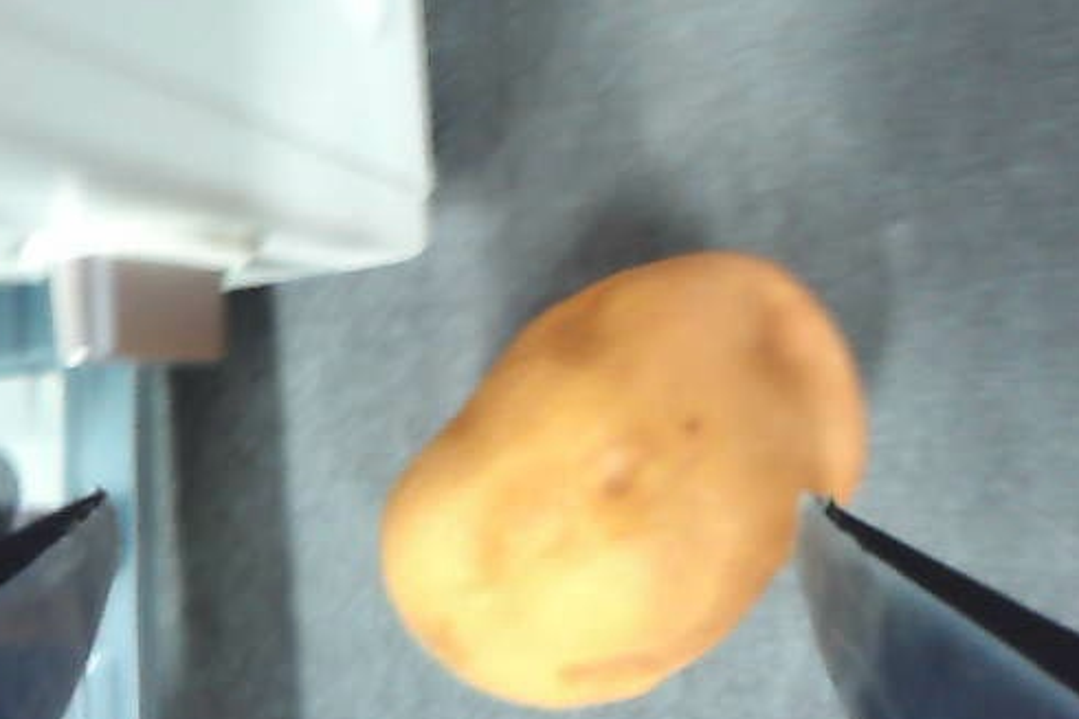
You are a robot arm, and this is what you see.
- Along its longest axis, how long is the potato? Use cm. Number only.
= 9.0
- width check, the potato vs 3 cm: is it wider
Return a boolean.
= True
